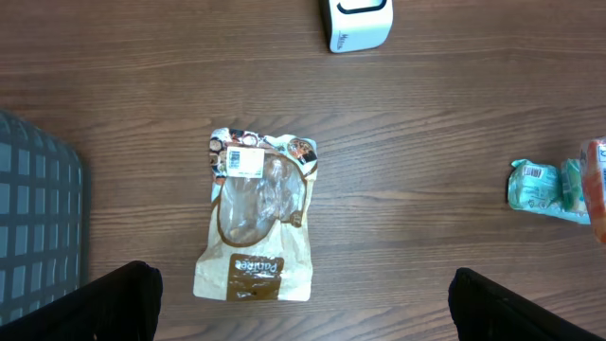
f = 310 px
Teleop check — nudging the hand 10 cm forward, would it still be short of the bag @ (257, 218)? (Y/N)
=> Y
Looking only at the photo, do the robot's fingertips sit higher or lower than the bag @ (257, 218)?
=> In the photo, the robot's fingertips appear lower than the bag @ (257, 218).
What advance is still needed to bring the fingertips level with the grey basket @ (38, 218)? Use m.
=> Roughly 0.180 m.
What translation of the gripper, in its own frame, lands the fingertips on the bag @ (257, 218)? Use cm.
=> The TCP reaches the bag @ (257, 218) after a tool-frame translation of 6.6 cm left, 17.1 cm down and 27.9 cm forward.
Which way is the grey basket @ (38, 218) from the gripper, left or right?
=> My answer: left.
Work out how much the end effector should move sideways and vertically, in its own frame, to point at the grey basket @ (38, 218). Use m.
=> The gripper should go 0.266 m left and 0.103 m down.
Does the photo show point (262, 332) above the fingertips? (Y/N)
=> N.
